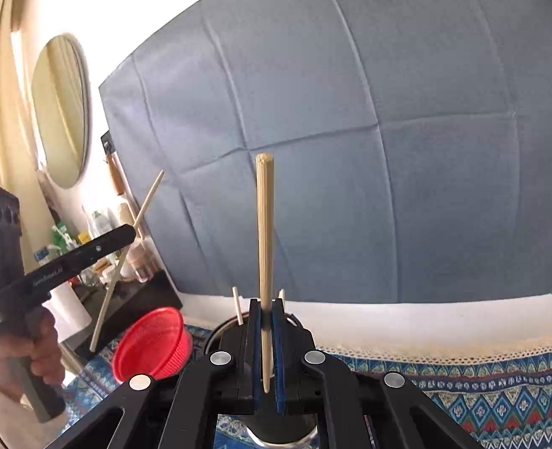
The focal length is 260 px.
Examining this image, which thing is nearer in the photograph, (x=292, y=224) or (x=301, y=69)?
(x=301, y=69)

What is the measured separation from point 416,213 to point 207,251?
0.432 metres

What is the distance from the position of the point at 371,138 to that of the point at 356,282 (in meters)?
0.247

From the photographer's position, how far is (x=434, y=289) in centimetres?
37.6

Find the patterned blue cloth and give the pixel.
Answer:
(472,393)

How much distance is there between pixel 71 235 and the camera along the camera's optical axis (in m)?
0.784

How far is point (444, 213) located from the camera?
1.051ft

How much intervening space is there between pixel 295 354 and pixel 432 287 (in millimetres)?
401

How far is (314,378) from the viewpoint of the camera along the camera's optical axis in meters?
0.070

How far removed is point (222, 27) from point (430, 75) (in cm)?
32.2

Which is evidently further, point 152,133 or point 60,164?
point 60,164

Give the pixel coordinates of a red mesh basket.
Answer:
(152, 349)

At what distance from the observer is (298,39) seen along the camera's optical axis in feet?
0.993

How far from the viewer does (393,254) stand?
38.5 cm

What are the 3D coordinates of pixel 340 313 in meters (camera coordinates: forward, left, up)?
(0.460, -0.123, -0.166)

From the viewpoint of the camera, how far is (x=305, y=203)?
413mm

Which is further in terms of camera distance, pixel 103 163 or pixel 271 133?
pixel 103 163

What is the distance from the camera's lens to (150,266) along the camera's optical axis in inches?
26.10

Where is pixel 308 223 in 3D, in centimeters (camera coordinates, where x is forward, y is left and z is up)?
(42.7, -5.3, 0.2)
